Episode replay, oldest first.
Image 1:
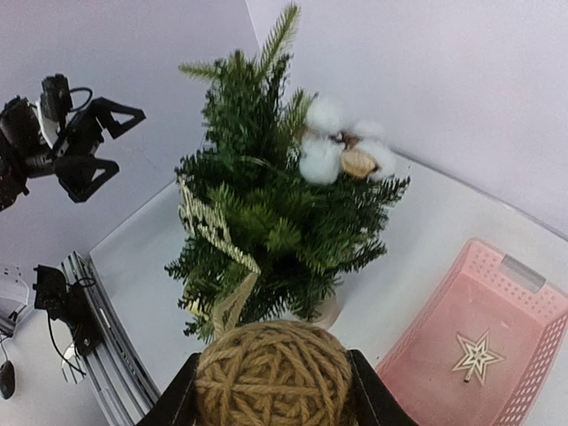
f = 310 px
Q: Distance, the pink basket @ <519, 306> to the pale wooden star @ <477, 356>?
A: around 11.8 cm
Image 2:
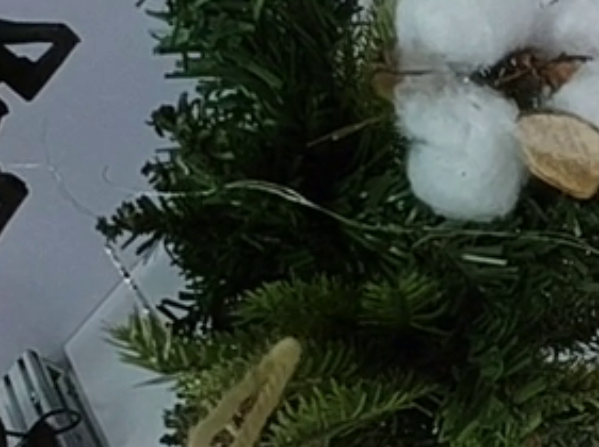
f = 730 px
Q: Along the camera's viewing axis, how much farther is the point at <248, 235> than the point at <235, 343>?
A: around 4.1 cm
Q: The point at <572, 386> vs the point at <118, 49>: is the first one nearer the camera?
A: yes
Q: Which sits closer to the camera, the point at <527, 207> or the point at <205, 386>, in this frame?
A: the point at <205, 386>
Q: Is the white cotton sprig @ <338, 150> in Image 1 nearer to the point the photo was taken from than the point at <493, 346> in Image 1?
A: yes
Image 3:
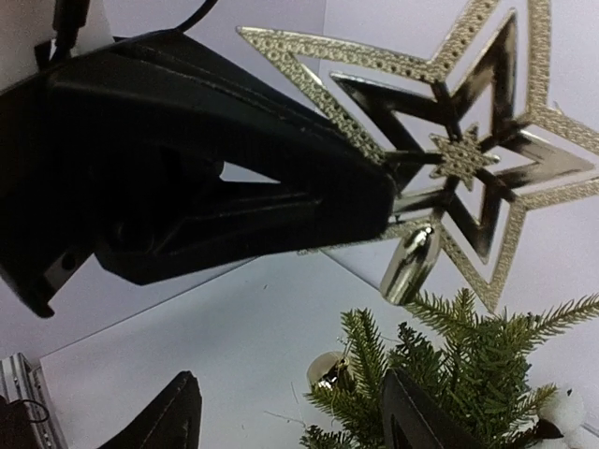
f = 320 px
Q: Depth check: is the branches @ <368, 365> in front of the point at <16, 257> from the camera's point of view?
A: no
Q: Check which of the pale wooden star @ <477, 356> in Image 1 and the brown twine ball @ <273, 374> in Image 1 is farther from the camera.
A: the pale wooden star
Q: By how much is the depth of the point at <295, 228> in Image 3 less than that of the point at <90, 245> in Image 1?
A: 64.2 cm
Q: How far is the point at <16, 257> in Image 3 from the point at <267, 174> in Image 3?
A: around 7.1 cm
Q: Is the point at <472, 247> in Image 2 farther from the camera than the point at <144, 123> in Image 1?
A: no
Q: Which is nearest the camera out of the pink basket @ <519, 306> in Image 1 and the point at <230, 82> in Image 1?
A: the point at <230, 82> in Image 1
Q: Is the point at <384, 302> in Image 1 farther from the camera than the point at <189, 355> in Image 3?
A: no
